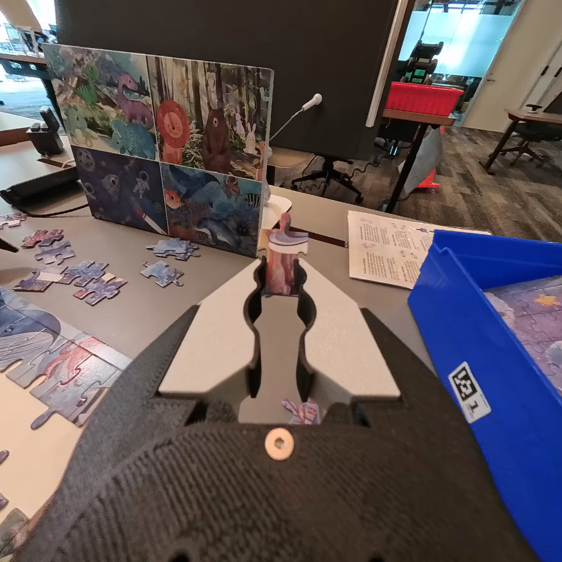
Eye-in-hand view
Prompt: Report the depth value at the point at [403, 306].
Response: 31.3 cm

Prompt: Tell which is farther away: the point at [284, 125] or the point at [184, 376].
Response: the point at [284, 125]

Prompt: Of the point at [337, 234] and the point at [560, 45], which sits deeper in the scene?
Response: the point at [560, 45]

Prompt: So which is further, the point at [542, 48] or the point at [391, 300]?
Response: the point at [542, 48]

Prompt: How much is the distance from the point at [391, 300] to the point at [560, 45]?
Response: 737.4 cm

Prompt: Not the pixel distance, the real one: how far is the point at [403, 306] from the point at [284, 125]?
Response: 27.4 cm

